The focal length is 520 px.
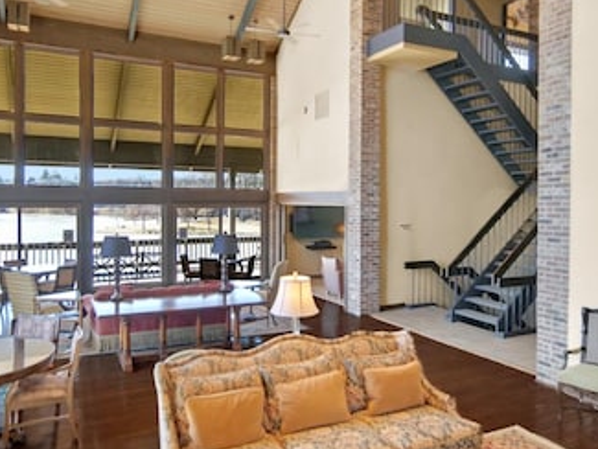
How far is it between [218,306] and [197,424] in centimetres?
333

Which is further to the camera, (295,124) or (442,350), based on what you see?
(295,124)

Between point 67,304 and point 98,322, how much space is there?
2.22m

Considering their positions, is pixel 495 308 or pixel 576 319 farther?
pixel 495 308

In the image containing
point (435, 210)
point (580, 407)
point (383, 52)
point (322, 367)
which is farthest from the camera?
point (435, 210)

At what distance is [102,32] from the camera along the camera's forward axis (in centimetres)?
1013

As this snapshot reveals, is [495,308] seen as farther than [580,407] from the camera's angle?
Yes

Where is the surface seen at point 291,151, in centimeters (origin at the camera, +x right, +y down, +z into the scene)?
(-14, -159, 1103)

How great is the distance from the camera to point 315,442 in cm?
346

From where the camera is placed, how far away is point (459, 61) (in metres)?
8.44

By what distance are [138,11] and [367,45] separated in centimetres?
465

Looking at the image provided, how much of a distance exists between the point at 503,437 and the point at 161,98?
891 cm

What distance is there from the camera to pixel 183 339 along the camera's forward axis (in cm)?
707

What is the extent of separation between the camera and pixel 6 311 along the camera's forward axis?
8.82 meters

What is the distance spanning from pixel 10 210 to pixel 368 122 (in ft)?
22.7

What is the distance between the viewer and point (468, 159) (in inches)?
380

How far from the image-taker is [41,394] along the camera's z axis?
4.36m

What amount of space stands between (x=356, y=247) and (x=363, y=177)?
46.4 inches

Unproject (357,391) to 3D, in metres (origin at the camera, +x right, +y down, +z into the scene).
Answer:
(0.44, 1.19, 3.97)

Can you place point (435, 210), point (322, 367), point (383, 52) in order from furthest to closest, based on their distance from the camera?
point (435, 210) → point (383, 52) → point (322, 367)

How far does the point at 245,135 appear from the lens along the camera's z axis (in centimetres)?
1154

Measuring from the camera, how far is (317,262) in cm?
1296

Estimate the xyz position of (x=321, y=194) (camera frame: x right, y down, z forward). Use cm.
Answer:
(43, -61, 981)
